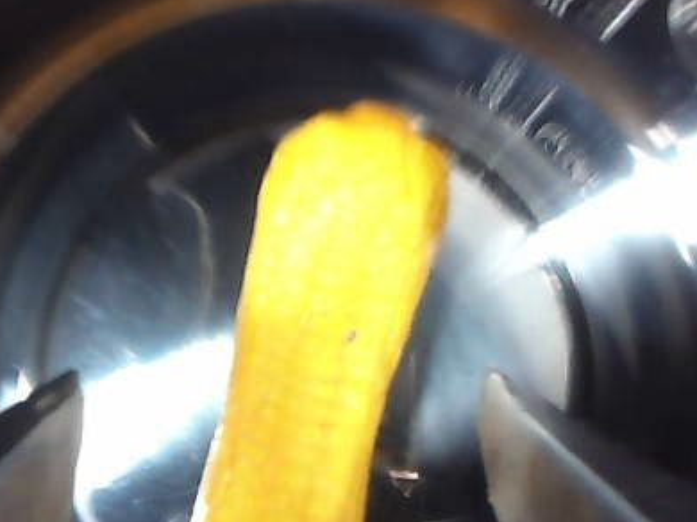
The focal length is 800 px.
Measured only along the gripper's pointing direction, how far away from the fingertips is the corn @ (322,379) (inches)? Answer in JSON.
Answer: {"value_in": 0.6}
aim check on the corn @ (322,379), tolerance 0.86 inches
Answer in JSON.
Answer: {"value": true}
